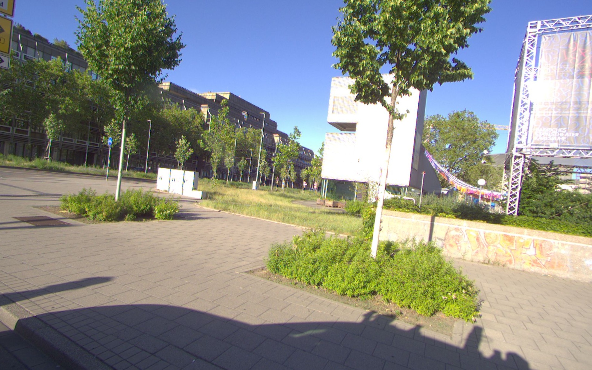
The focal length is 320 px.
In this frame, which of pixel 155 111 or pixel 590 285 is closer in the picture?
pixel 590 285

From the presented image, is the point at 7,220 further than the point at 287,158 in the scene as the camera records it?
No

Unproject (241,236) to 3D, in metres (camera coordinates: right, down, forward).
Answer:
(-1.27, 1.17, 7.48)

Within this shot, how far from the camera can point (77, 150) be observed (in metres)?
63.5

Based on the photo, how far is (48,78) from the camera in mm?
48979

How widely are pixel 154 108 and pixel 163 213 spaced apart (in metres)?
2.96

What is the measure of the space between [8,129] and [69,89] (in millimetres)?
13294

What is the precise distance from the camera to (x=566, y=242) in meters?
7.05

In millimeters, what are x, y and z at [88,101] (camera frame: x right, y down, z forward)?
(-38399, -14907, 59151)

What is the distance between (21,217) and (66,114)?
5123cm

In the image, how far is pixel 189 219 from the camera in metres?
9.06

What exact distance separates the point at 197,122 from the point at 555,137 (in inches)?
3014

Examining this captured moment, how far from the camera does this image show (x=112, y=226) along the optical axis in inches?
275

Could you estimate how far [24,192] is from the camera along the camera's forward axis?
11446 millimetres

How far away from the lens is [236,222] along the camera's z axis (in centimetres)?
962

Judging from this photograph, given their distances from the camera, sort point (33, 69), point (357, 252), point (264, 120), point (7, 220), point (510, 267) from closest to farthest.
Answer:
point (357, 252) → point (7, 220) → point (510, 267) → point (264, 120) → point (33, 69)

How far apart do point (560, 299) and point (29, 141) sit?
72.2 m

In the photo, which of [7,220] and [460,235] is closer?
[7,220]

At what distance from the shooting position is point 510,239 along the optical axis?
7.54m

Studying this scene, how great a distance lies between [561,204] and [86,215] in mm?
16217

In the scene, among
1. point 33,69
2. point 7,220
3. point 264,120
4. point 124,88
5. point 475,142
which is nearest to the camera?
point 7,220

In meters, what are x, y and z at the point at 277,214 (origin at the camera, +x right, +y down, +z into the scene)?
(-0.67, 1.04, 11.55)

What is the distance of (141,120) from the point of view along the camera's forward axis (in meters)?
65.2
